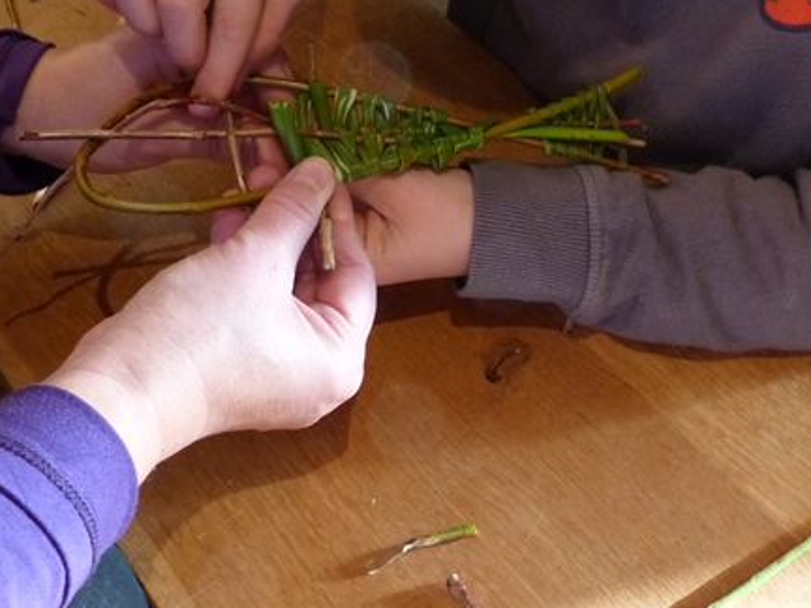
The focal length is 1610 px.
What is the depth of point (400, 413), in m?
0.71
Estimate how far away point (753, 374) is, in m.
0.73
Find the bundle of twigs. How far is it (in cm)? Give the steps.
Position in the image: (359, 136)
Endpoints: (27, 136), (641, 141)
Size in pixels = √((641 − 27)² + (141 − 136)²) = 614 px
Physical size ≈ 28.0 cm
Depth = focal length × physical size / size in pixels = 1610 × 28.0 / 614 = 73.4 cm
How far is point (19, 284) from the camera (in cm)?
73.7
